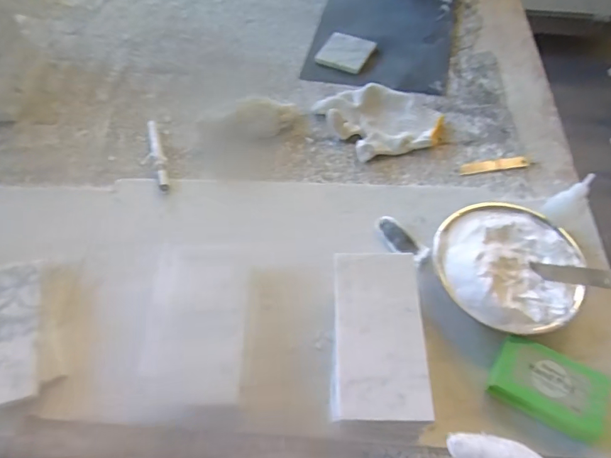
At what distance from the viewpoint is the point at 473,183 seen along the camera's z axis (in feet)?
1.87

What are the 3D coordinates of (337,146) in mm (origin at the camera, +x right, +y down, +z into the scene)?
(45, -116, 614)

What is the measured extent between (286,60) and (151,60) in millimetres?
239

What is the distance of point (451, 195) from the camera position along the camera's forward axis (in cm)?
55.9

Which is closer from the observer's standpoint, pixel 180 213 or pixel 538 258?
pixel 538 258

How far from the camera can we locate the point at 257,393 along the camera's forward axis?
436 millimetres

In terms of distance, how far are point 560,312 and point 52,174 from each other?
65.7 cm

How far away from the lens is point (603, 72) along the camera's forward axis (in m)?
1.76

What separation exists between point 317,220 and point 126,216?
0.25 m

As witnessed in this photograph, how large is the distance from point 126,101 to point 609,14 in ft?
5.94

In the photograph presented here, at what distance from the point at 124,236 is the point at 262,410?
0.28 metres

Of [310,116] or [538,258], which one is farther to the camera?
[310,116]

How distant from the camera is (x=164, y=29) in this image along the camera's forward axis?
790mm

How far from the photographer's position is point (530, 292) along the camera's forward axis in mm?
441

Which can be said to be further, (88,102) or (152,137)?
(88,102)

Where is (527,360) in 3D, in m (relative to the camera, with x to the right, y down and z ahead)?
(0.216, 0.127, 0.422)

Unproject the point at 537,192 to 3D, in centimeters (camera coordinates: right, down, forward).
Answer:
(30.1, -4.8, 56.4)

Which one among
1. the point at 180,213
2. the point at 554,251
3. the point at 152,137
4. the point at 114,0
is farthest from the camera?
the point at 114,0

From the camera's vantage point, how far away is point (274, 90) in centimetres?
67.8

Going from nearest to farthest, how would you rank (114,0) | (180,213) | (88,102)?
(180,213)
(88,102)
(114,0)

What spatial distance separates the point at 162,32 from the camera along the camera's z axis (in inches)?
31.02

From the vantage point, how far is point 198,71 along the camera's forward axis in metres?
0.73

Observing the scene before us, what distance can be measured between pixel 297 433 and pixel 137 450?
0.519 feet
